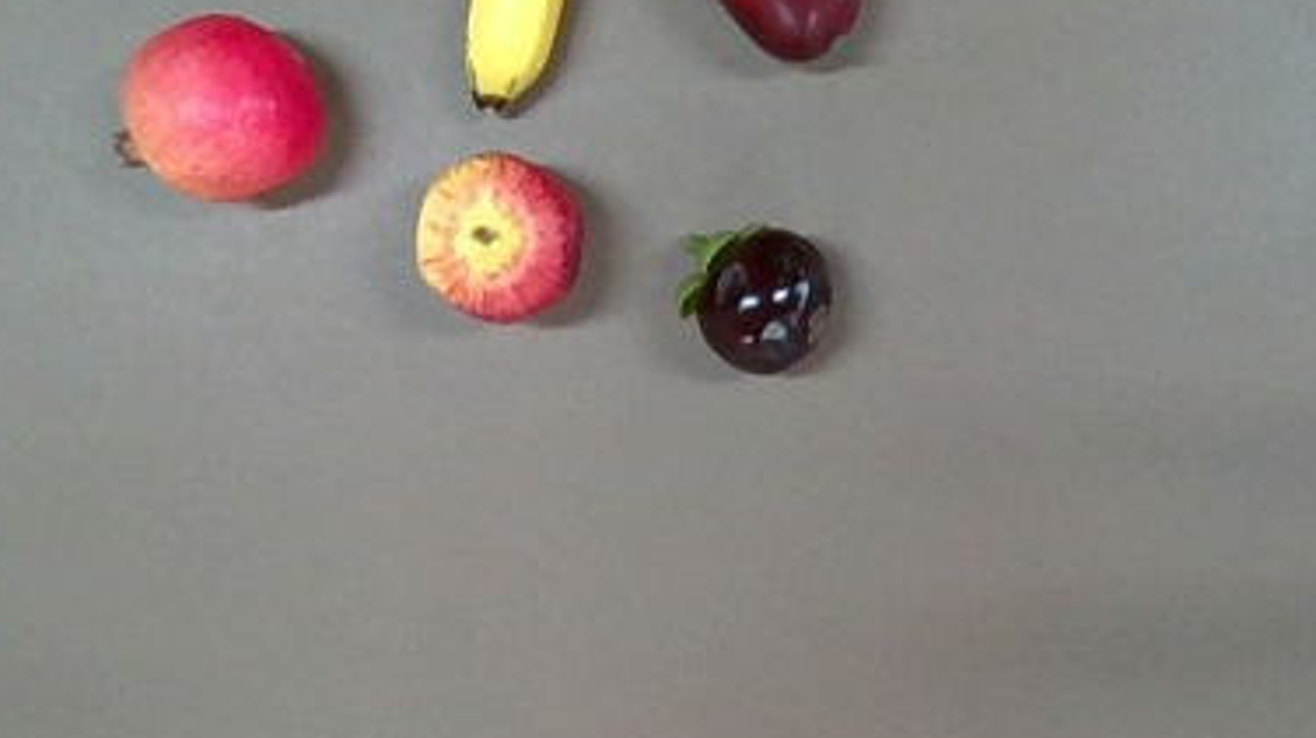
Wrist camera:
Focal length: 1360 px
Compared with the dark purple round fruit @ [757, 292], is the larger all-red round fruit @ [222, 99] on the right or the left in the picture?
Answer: left
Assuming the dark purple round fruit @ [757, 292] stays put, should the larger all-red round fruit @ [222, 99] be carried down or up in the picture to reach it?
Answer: down
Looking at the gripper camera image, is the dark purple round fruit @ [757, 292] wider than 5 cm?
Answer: yep
